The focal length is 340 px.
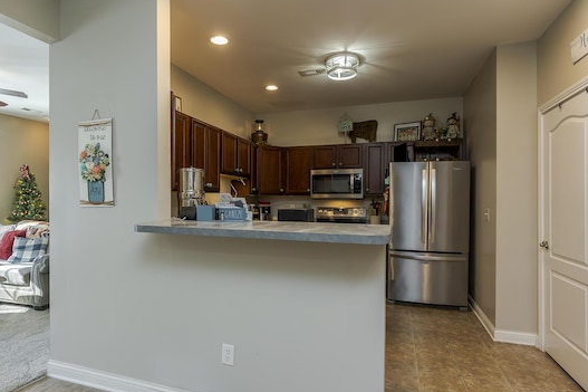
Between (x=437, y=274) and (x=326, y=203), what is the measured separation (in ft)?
6.42

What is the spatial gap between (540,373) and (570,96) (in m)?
2.04

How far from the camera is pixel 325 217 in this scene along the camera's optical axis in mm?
4977

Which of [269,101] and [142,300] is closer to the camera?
[142,300]

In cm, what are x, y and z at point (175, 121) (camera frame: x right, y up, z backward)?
(-104, 66, -299)

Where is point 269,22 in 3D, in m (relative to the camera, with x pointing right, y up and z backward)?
(-0.20, 1.39, -2.78)

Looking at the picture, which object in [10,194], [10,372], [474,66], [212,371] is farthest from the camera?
[10,194]

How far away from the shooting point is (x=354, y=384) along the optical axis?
171 cm

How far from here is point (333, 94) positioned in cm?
462

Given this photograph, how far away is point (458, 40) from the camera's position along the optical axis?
311 cm

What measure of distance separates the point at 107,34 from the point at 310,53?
1.79 m

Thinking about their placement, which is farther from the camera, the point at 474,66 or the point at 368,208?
the point at 368,208

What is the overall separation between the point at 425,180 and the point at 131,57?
10.7 ft

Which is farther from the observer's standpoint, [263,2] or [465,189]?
[465,189]

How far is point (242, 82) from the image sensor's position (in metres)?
4.11

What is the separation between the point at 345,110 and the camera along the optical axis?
526cm

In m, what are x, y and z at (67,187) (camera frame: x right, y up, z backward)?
(-1.58, 0.06, -2.34)

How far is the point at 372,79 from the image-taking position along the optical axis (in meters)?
4.08

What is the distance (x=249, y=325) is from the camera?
191 centimetres

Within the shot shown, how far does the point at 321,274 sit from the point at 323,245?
0.50ft

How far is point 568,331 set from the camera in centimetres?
251

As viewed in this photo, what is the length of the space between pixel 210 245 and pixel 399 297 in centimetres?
298

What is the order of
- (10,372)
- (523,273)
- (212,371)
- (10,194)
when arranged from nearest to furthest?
(212,371) < (10,372) < (523,273) < (10,194)
